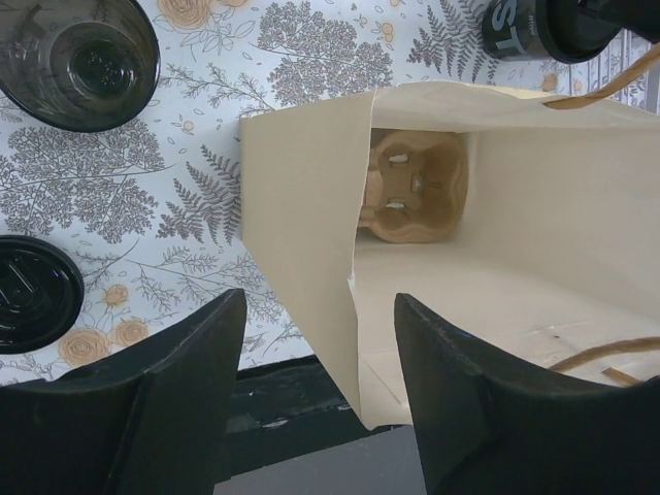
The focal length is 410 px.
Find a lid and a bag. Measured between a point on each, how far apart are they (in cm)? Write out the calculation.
Lid: at (42, 288), depth ≈ 31.4 cm
Bag: at (547, 268), depth ≈ 30.0 cm
Difference across the image ≈ 38.8 cm
Depth difference = 31.4 - 30.0 = 1.4 cm
Total distance = √(difference across the image² + depth difference²) = √(38.8² + 1.4²) = 38.8 cm
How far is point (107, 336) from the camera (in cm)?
36.3
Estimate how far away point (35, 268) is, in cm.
30.7
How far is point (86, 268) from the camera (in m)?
0.342
